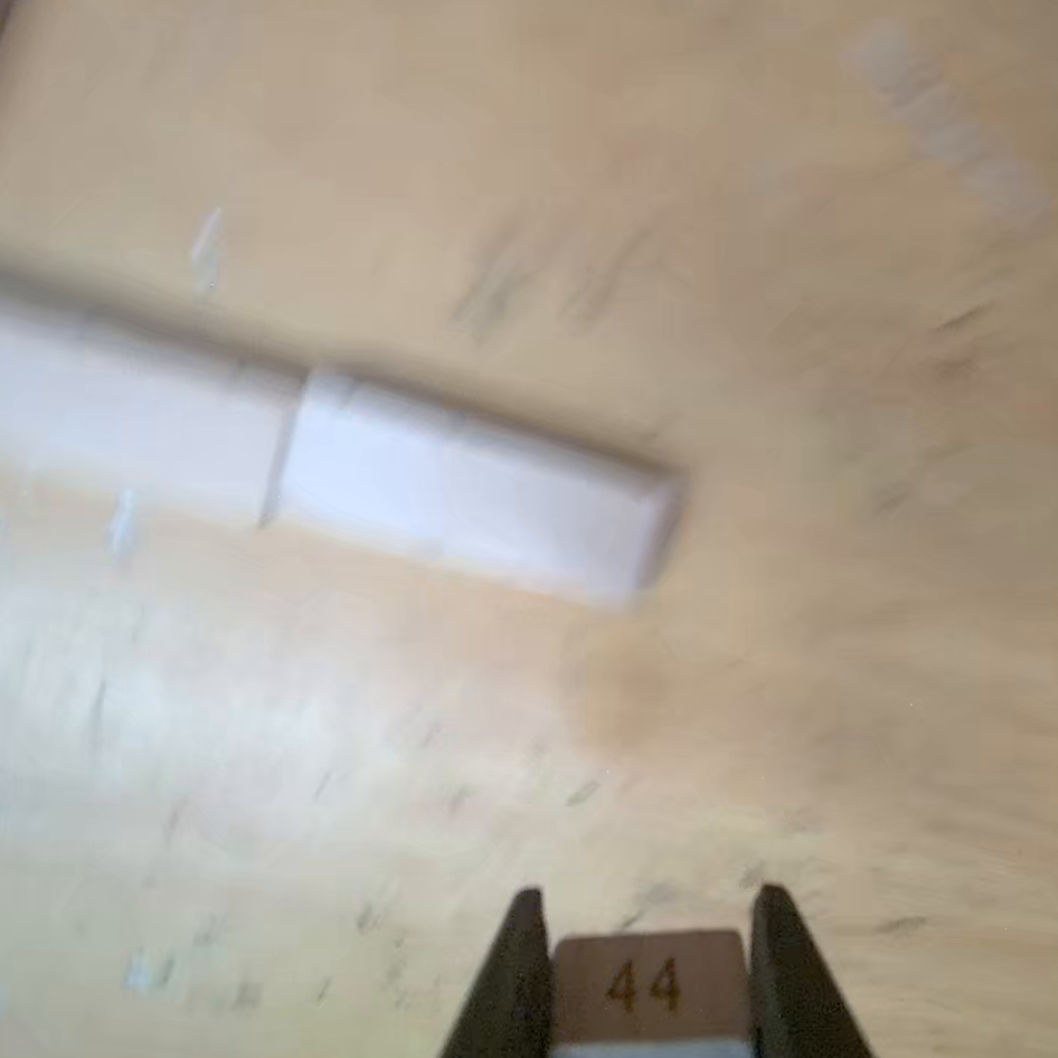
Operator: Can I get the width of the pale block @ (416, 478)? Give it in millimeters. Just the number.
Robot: 34
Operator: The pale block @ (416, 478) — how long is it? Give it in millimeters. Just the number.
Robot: 91
